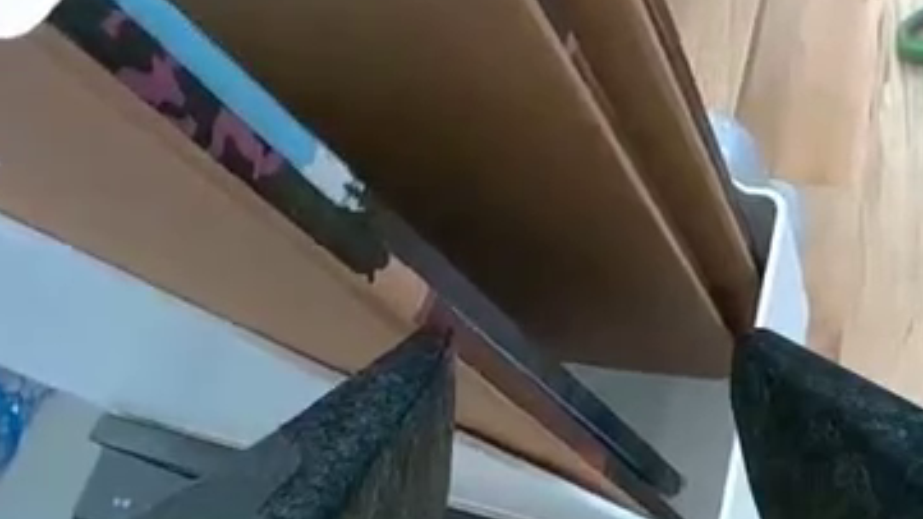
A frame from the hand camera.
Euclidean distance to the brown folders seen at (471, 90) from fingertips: 47 mm
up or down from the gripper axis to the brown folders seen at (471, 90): up
